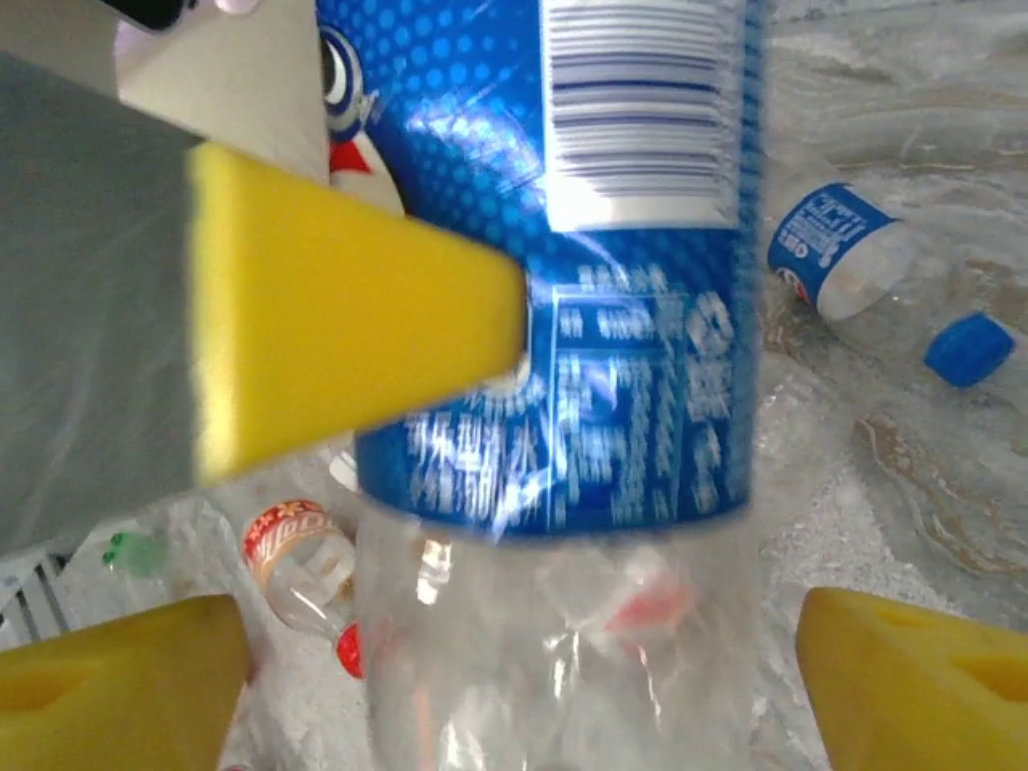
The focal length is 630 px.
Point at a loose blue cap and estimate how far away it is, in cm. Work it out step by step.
Position in the image: (969, 349)
Edges: (946, 328), (991, 373)
Size in pixels = √((991 - 946)² + (373 - 328)²) = 64 px
True size ≈ 2.8 cm
Depth = focal length · true size / size in pixels = 630 · 2.8 / 64 = 27.6 cm
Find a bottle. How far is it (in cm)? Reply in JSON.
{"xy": [644, 273], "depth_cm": 7.6}
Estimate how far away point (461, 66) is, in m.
0.075
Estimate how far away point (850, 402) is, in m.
0.319
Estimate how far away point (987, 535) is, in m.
0.263
